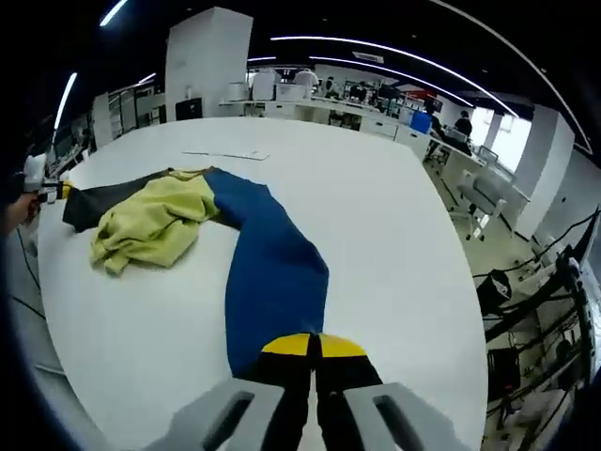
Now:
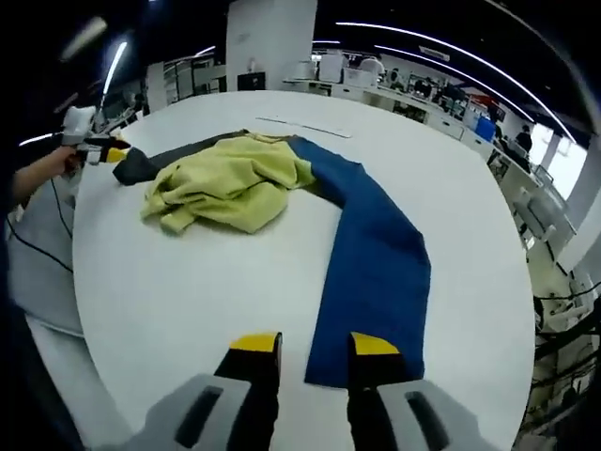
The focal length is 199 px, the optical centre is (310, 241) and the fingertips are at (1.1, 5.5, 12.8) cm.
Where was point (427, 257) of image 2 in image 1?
[325, 266]
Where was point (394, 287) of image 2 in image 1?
[291, 296]
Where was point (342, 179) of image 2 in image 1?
[242, 206]
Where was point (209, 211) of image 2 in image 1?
[137, 253]
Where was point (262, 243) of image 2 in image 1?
[176, 275]
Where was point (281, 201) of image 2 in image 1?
[191, 235]
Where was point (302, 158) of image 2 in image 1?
[212, 191]
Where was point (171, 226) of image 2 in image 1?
[112, 269]
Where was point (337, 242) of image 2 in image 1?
[234, 265]
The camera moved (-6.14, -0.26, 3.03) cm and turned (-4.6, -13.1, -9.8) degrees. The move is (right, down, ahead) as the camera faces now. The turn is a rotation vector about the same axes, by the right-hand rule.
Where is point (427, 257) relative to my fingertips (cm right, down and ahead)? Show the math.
Same point in image 1: (325, 266)
Lens distortion: too large to triangulate
Estimated depth ≈ 17.7 cm
Right of the camera ≈ 11.9 cm
Down from the camera ≈ 1.7 cm
Offset = (right, down, depth) − fingertips = (11.9, 1.7, 17.7) − (1.1, 5.5, 12.8) = (10.8, -3.8, 4.9) cm
Would closing now pinch that exact spot? no
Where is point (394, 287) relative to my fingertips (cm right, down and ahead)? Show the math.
Same point in image 1: (291, 296)
Lens distortion: too large to triangulate
Estimated depth ≈ 16.1 cm
Right of the camera ≈ 7.4 cm
Down from the camera ≈ 4.0 cm
Offset = (right, down, depth) − fingertips = (7.4, 4.0, 16.1) − (1.1, 5.5, 12.8) = (6.3, -1.5, 3.3) cm
Would closing now pinch that exact spot? no
